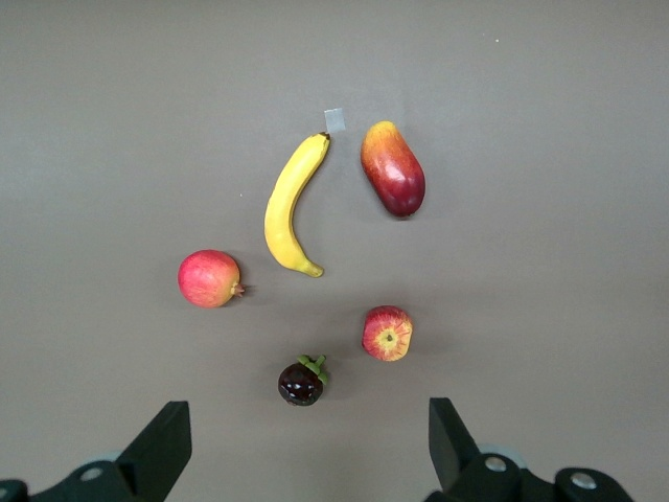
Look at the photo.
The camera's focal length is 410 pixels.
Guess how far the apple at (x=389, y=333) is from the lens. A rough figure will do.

51cm

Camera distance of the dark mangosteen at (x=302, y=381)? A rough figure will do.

54cm

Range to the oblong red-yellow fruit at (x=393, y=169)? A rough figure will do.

49cm

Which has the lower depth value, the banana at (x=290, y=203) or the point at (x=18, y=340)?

the banana at (x=290, y=203)

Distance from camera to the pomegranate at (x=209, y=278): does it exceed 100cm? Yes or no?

no

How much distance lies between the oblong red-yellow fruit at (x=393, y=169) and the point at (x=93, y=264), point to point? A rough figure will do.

45cm

